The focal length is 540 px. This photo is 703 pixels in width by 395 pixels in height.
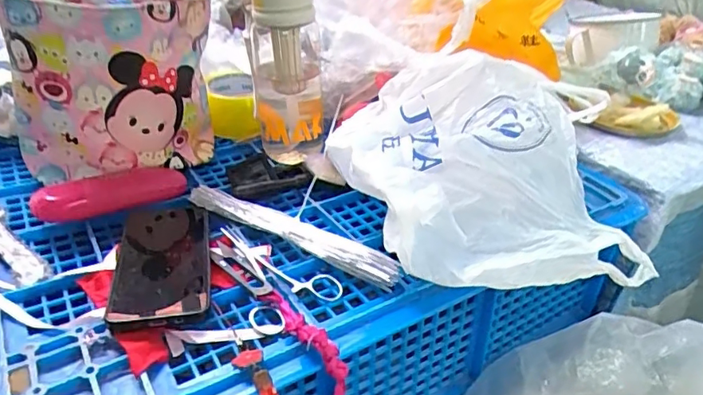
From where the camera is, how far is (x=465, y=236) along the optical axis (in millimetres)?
492

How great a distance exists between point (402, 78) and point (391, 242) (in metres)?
0.205

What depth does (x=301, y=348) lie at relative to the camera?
1.364 feet

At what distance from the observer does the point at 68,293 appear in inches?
18.14

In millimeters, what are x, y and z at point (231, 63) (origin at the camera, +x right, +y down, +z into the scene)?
(-165, -185, 740)

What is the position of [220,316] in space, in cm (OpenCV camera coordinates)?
(-10.9, 9.9, 44.7)

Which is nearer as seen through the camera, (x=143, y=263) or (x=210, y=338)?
(x=210, y=338)

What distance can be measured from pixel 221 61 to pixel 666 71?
66.6 centimetres

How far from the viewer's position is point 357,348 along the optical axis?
44.1cm

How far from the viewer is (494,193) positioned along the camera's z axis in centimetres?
49.6

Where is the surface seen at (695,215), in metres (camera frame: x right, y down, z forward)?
(0.419, 0.022, 0.655)

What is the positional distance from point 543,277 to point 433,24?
0.324m

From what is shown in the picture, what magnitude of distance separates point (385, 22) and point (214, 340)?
1.383ft

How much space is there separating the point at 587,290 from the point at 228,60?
553mm

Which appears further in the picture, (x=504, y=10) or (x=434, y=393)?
(x=504, y=10)

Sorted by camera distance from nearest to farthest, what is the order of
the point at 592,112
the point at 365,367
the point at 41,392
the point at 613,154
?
1. the point at 41,392
2. the point at 365,367
3. the point at 592,112
4. the point at 613,154

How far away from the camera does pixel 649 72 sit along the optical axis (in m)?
0.809

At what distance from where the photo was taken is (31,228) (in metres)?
0.525

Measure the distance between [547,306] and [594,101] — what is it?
0.778 feet

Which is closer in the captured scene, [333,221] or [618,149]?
[333,221]

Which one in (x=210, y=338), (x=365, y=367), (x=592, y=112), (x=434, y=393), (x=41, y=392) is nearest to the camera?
(x=41, y=392)

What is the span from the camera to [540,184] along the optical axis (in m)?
0.485

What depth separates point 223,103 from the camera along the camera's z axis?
2.338 ft
